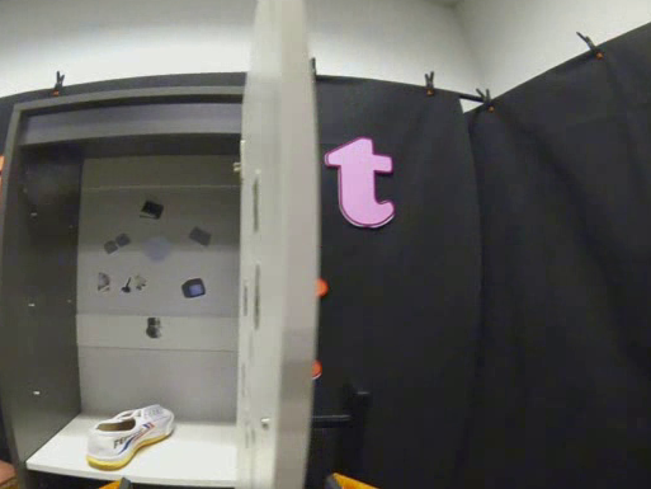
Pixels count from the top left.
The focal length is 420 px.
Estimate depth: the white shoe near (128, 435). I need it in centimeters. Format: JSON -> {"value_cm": 53.0}
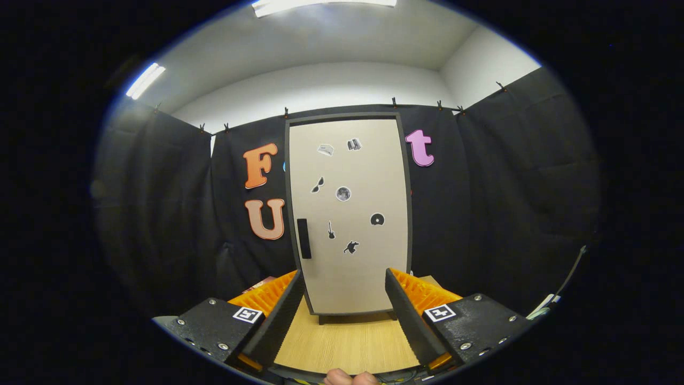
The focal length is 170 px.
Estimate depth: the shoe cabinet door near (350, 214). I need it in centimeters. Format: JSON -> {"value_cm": 51.8}
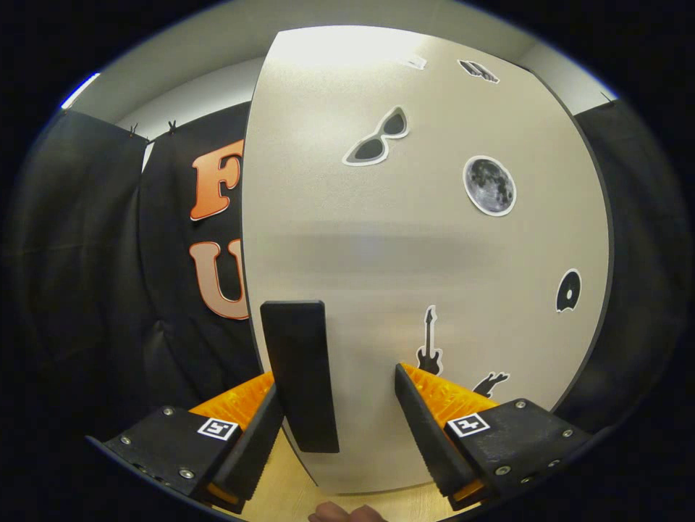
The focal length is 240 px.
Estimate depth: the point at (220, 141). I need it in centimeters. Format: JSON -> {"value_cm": 73.3}
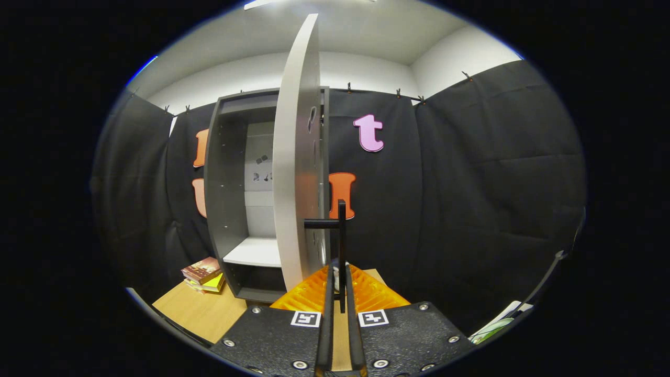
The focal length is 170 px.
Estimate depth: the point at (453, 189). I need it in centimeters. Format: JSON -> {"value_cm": 86.3}
